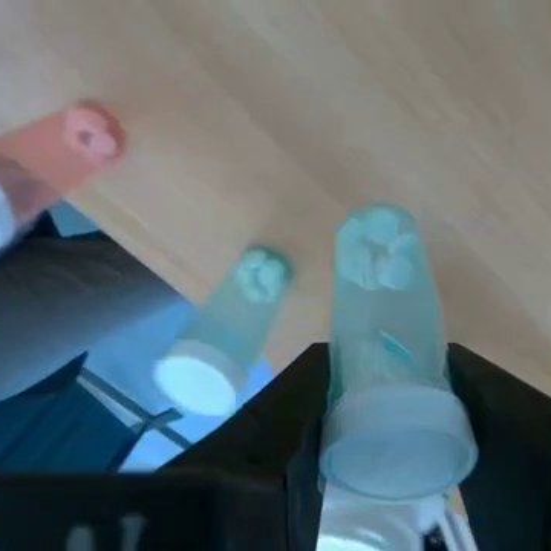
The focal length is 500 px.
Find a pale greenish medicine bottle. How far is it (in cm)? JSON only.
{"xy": [201, 372], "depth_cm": 14.5}
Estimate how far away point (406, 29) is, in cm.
13.4
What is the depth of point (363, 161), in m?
0.160
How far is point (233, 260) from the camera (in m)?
0.198
